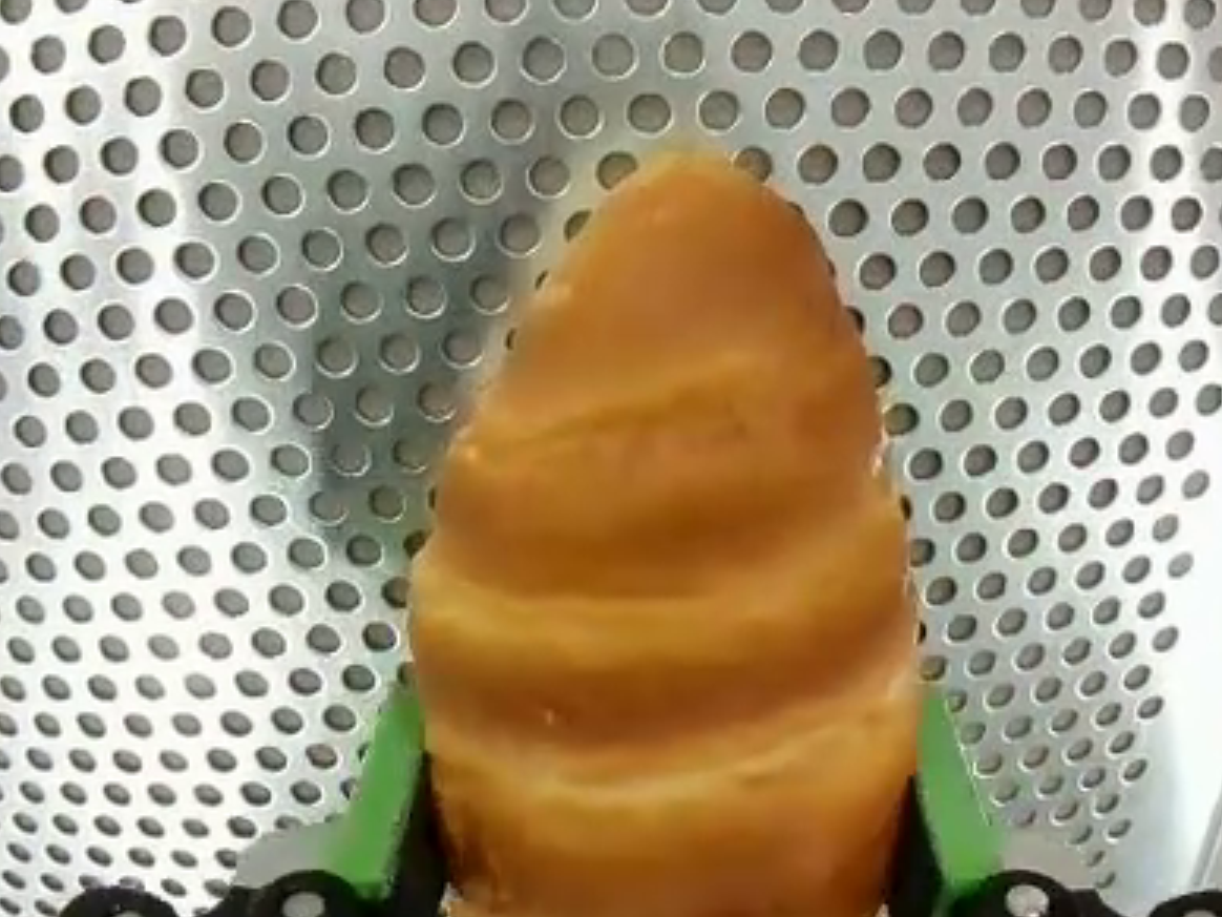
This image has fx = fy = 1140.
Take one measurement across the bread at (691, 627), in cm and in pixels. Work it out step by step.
Actual size ≈ 5.4 cm
Edge pixels: (413, 657), (911, 604)
Size in pixels = √((911 − 413)² + (657 − 604)²) = 501 px
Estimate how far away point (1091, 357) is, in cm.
15.3
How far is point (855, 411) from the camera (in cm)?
11.5
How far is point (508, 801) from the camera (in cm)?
11.4
